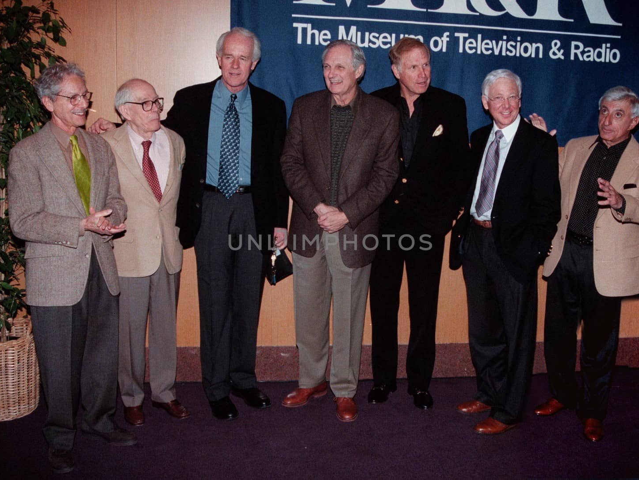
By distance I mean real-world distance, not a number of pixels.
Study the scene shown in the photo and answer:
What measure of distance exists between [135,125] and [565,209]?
8.46 ft

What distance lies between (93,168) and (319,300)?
4.97 ft

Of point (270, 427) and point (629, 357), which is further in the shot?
point (629, 357)

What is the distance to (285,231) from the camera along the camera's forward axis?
3.56 metres

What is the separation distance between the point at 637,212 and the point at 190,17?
304 cm

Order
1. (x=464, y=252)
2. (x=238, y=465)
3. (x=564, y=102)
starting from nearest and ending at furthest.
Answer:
(x=238, y=465) < (x=464, y=252) < (x=564, y=102)

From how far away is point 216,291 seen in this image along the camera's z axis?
3471mm

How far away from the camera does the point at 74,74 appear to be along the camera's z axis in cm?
283

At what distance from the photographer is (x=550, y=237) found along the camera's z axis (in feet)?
10.5

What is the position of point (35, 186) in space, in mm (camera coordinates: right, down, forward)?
(-1355, -257, 2741)

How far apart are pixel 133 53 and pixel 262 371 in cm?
238

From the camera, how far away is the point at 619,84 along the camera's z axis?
427 cm

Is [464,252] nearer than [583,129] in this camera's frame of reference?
Yes

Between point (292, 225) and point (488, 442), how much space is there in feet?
5.64

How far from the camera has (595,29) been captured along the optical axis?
4.19 m

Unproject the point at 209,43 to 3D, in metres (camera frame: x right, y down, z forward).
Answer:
(-0.75, -1.34, 3.90)

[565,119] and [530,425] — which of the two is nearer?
[530,425]

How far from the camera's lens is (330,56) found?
3.29 metres

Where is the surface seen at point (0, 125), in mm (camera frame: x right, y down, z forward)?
(-1800, -642, 3240)

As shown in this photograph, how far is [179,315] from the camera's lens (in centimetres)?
411

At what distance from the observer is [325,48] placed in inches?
151

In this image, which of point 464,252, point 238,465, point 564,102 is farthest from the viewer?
point 564,102

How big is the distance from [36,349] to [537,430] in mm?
2852
